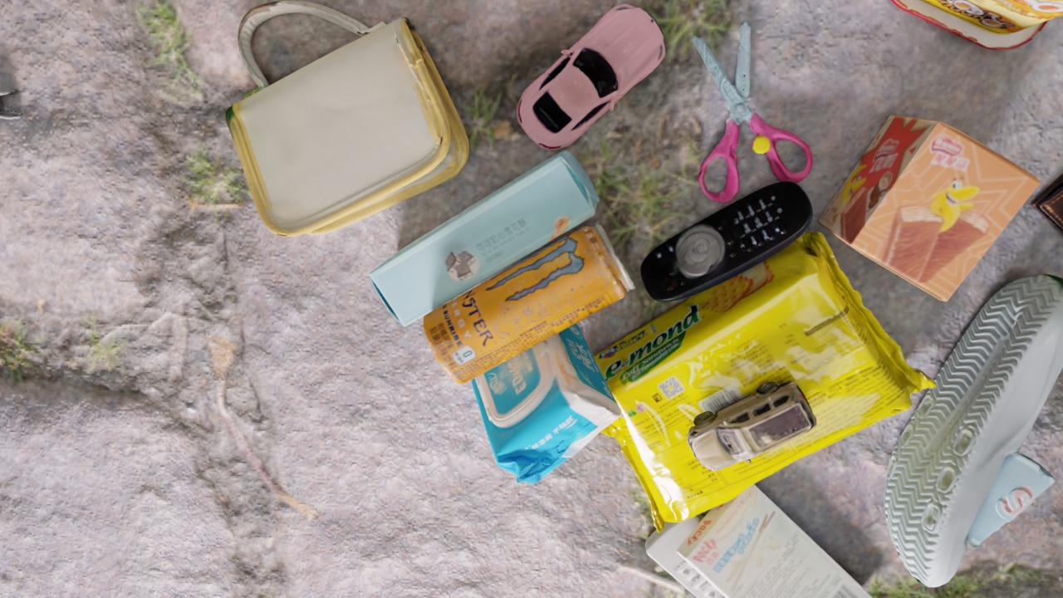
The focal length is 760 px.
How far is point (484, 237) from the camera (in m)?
0.55
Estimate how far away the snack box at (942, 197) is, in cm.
53.0
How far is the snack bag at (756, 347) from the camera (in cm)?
59.6
